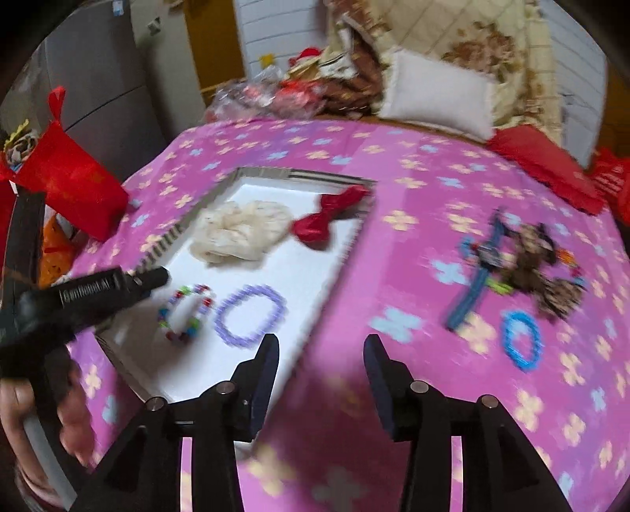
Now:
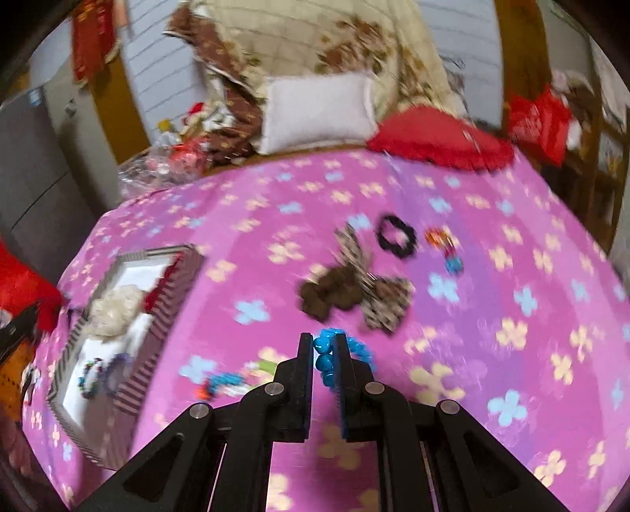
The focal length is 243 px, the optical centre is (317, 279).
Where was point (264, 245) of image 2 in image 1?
[440, 210]
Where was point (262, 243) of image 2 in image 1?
[436, 207]
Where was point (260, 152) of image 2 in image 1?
[378, 114]
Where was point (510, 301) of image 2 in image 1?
[603, 324]
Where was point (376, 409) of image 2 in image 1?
on the gripper
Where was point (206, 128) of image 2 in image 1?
[323, 74]
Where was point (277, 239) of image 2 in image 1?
[450, 208]
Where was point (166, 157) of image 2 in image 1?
[271, 90]
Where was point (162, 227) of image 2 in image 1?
[285, 153]
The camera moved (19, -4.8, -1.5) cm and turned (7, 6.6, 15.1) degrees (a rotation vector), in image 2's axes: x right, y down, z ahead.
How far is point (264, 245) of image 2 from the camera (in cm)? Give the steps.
In image 1: (440, 210)
Lens distortion: too large to triangulate
Depth by eye ≈ 34.8 cm
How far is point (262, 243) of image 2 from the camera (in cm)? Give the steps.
In image 1: (436, 207)
Lens distortion: too large to triangulate
Depth by eye ≈ 35.2 cm
